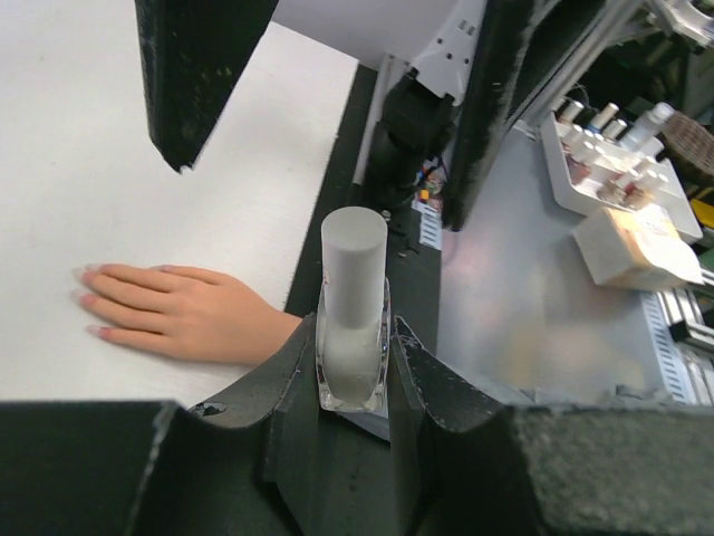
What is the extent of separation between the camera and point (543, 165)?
755mm

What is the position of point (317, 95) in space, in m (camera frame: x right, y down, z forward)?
(-0.062, -0.261, 0.636)

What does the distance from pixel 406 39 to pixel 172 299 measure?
0.610 m

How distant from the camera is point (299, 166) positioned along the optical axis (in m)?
0.545

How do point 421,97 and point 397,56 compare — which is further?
point 397,56

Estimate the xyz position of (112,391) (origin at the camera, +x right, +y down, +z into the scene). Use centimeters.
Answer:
(-19.4, 9.1, 34.0)

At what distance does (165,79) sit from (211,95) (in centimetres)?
1.0

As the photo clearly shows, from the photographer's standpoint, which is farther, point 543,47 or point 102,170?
point 102,170

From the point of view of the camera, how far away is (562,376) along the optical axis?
1.693ft

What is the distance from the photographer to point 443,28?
16.43 inches

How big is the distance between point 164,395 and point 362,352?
292 millimetres

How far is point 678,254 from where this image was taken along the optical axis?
1.987 ft

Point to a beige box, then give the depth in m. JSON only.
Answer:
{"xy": [637, 247], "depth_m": 0.573}

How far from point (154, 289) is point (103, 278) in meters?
0.045

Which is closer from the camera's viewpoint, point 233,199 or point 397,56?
point 233,199

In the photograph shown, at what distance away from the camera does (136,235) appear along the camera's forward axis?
41.9 centimetres

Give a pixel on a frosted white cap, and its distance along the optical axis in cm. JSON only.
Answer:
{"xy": [354, 257], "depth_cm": 10.1}

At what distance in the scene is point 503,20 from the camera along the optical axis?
7.5 cm

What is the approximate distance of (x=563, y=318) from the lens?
56.9cm
